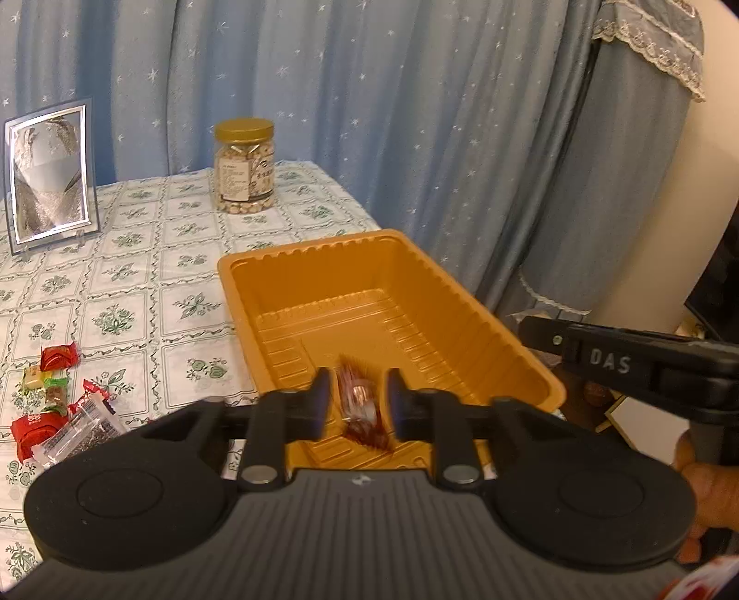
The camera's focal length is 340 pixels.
The estimated distance from the orange plastic tray at <296, 259> to the tablecloth at <139, 259> is 230 mm.
Measured from the camera, the nut jar at <244, 166> is 469 mm away.
Along the optical axis, the spot at pixel <518, 121> is offset behind the orange plastic tray at <296, 259> by 626 mm.
For the tablecloth at <139, 259> versus the spot at pixel <175, 435>, closer to the camera is the spot at pixel <175, 435>.
The nut jar at <244, 166> lies at a distance from the spot at pixel <186, 78> of about 315 mm.
Looking at the spot at pixel <408, 231> and the spot at pixel <243, 347>, the camera sits closer to the spot at pixel <243, 347>.
